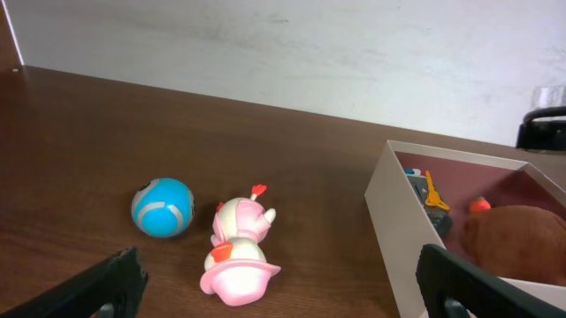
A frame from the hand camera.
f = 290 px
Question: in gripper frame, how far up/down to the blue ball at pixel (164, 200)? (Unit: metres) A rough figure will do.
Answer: down 0.08 metres

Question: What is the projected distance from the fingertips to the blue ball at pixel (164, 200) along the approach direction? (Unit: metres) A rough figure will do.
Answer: around 0.15 metres

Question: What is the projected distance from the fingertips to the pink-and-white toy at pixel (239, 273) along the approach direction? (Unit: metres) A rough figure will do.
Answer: around 0.09 metres

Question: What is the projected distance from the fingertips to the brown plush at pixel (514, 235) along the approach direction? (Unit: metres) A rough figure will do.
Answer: around 0.16 metres

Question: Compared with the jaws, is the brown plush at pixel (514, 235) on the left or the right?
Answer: right

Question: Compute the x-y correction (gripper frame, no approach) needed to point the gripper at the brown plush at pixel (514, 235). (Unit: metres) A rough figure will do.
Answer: right 0.24 metres / down 0.13 metres

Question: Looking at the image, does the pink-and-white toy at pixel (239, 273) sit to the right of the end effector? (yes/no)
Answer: no

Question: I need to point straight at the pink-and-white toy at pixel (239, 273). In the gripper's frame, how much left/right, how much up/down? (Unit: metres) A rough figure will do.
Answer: left 0.04 metres / down 0.11 metres

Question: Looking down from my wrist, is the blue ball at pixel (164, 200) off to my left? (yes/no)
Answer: yes

